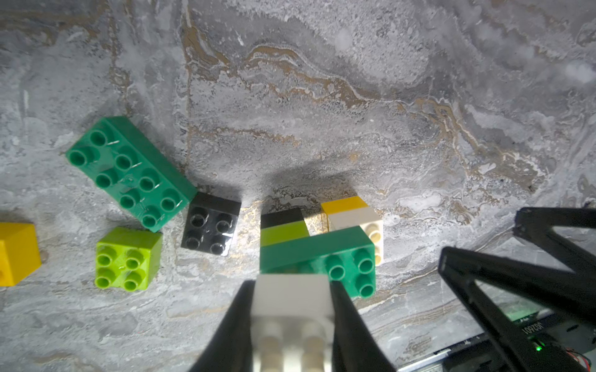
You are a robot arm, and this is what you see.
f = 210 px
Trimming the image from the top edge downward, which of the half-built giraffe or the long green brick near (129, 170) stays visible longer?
the half-built giraffe
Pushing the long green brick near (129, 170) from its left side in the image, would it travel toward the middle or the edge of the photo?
the middle
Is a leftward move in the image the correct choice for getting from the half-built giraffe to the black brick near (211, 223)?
yes
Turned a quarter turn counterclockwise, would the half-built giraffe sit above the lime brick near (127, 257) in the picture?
yes
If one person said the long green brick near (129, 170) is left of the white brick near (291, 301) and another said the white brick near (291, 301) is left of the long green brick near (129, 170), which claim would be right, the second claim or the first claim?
the first claim
